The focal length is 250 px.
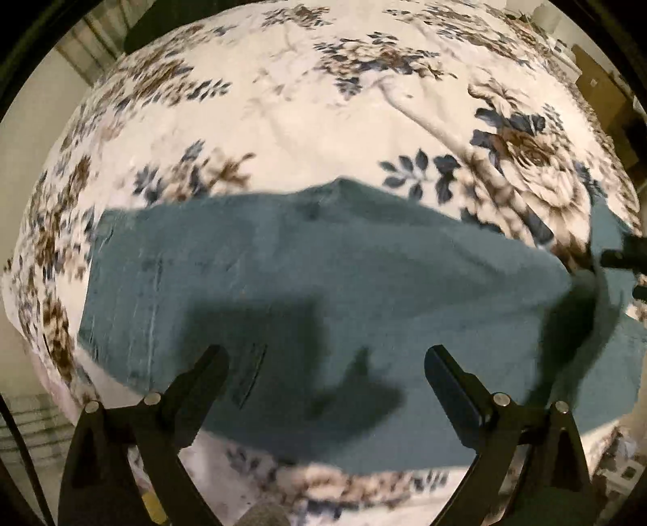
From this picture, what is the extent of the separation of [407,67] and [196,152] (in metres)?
0.339

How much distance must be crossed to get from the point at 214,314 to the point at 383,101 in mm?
320

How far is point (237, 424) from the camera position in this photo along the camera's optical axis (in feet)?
0.623

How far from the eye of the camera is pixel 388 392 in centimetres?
18.6

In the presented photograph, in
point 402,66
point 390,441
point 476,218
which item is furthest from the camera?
point 402,66

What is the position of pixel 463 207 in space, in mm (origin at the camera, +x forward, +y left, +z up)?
(223, -146, 68)

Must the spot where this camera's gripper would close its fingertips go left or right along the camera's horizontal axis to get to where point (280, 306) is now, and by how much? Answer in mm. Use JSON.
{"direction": "left", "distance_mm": 36}

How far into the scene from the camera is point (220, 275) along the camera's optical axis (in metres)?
0.222

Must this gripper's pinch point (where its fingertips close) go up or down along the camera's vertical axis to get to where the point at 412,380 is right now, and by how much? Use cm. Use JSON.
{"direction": "down", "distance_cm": 5.5}

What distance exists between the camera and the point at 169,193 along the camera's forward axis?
0.830ft

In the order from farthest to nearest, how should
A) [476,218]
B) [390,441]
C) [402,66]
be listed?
[402,66] → [476,218] → [390,441]

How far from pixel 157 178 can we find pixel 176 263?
140mm

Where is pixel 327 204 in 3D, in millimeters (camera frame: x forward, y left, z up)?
(224, -4, 64)

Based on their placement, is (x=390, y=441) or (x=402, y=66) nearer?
(x=390, y=441)

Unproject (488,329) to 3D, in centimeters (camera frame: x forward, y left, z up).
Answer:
(18.6, -15.0, -5.1)

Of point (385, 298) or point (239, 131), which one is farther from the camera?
point (239, 131)

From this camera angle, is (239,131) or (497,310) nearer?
(497,310)

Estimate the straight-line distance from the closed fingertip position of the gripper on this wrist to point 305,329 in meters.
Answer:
0.075

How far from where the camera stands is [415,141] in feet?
0.792

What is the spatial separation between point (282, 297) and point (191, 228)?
0.418ft

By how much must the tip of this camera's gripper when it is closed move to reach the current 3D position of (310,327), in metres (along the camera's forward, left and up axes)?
(0.073, 0.011, -0.010)

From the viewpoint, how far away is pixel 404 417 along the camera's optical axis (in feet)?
0.590

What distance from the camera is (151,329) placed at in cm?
21.8

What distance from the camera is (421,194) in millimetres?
229

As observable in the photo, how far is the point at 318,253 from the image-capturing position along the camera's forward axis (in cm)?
21.7

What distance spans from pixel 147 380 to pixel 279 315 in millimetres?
176

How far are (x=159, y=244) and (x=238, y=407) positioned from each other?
7.64 inches
